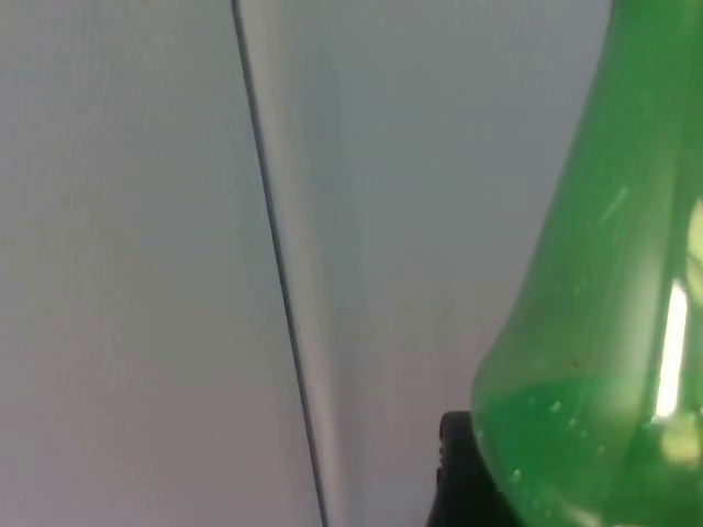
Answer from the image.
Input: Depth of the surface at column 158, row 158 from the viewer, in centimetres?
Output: Approx. 23.8 cm
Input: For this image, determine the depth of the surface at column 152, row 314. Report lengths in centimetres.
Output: Approx. 25.2 cm
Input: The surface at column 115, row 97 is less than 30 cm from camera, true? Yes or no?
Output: Yes
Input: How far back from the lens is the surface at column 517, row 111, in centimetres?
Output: Approx. 30.0 cm
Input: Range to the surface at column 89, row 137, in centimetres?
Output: Approx. 22.7 cm
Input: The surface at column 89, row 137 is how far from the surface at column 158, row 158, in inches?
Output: Approx. 0.9 in
